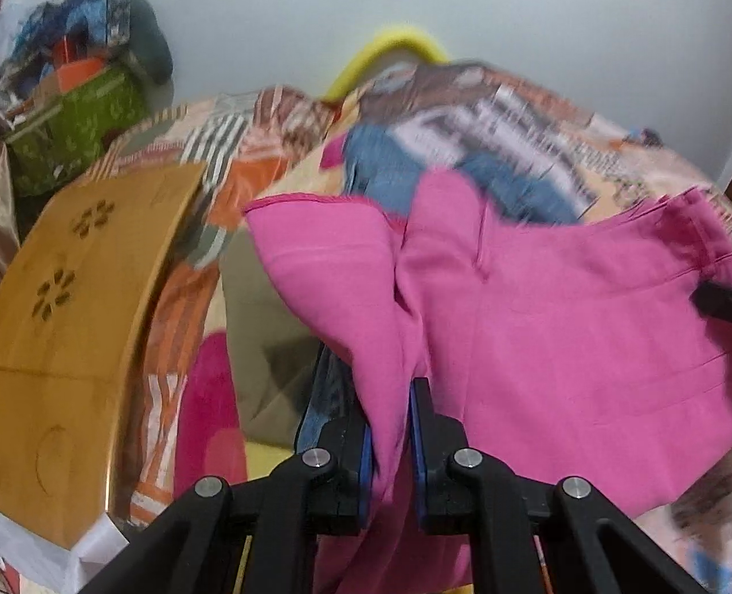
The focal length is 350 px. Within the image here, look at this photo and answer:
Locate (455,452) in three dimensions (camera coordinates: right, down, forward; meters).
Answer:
(0.020, 0.036, 0.074)

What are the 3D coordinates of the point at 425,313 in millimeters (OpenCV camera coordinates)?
(22, 6, 131)

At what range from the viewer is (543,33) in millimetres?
924

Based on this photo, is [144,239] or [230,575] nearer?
[230,575]

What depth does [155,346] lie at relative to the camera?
0.996 ft

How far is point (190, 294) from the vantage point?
35.9 centimetres

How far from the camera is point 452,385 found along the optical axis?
0.12 m

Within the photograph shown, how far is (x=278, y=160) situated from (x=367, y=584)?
0.61 metres

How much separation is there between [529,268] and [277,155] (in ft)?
1.78

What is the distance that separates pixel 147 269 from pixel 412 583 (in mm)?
362

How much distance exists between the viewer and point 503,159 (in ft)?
1.22

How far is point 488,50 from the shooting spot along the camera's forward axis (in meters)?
1.01

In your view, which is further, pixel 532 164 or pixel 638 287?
pixel 532 164

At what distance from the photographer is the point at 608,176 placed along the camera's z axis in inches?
14.96

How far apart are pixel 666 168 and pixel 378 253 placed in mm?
573

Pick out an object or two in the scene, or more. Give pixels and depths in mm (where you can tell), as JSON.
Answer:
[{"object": "wooden lap table", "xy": [66, 322]}, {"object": "olive garment", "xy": [270, 344], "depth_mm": 208}, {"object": "pink pants", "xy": [552, 329], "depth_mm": 140}]

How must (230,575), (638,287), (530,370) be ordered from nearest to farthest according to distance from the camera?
(230,575), (530,370), (638,287)

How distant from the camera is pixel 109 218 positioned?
0.38 m
